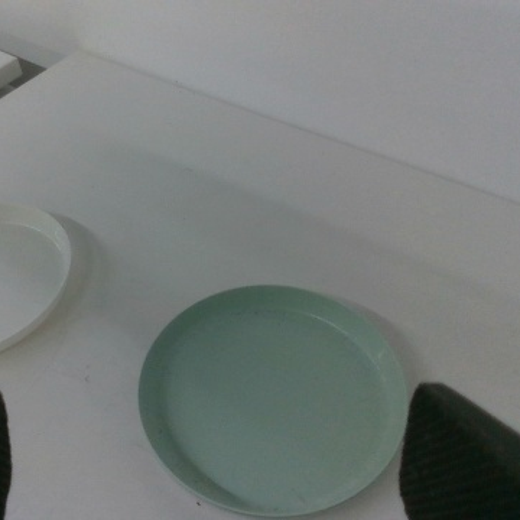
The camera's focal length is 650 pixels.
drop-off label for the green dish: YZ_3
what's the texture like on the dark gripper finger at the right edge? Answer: It has fine ridges running across it.
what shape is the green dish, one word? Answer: Round
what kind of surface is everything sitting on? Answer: a plain white tabletop
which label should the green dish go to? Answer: The green dish should go to YZ_3.
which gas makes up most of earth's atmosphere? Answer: Nitrogen makes up most of Earth's atmosphere.
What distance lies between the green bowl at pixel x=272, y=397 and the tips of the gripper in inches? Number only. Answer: 14.6
